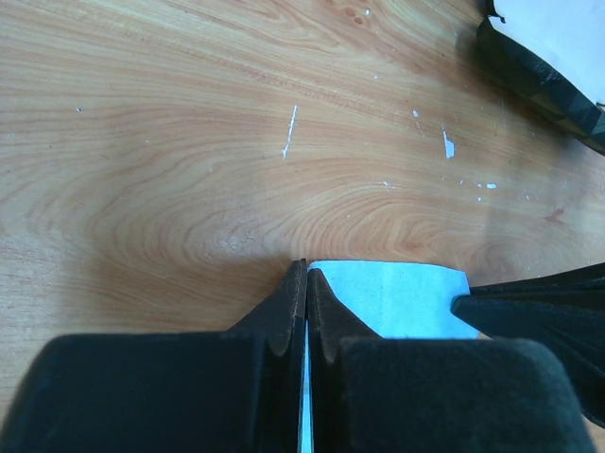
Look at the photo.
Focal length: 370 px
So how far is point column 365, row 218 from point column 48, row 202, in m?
about 0.120 m
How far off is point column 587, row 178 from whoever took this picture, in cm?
about 27.0 cm
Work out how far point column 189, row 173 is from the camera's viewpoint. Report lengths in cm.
about 13.0 cm
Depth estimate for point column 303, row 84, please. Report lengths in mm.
about 151 mm
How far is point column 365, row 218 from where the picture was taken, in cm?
about 16.9 cm
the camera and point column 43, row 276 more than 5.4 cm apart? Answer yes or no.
yes
